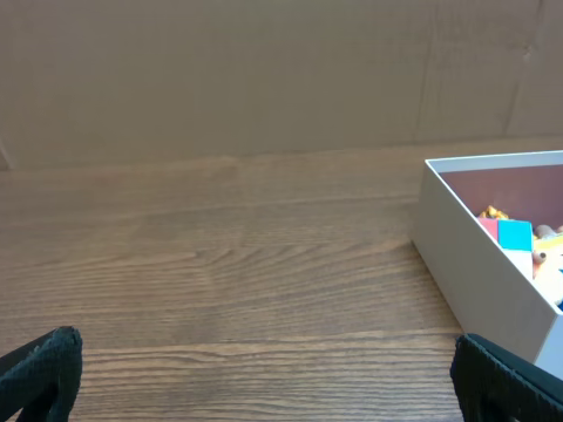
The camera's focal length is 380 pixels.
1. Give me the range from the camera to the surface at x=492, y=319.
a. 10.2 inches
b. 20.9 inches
a
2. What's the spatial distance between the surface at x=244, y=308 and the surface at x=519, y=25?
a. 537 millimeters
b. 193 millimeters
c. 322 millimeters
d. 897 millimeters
a
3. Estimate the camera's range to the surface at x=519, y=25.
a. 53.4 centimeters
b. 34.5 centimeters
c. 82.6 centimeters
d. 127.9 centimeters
a
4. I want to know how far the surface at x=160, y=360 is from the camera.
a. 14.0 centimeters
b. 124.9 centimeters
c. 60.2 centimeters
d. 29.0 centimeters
d
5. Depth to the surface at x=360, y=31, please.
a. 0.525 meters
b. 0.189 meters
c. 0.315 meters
a
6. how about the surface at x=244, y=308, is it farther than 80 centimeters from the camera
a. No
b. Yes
a
